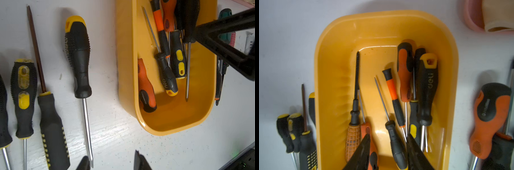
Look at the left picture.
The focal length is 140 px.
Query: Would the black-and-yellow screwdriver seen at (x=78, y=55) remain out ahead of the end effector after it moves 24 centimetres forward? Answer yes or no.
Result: No.
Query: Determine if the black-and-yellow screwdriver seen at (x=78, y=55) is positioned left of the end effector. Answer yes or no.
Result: Yes.
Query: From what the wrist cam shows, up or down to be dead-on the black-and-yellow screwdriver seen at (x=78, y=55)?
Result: Up, toward the black-and-yellow screwdriver seen at (x=78, y=55).
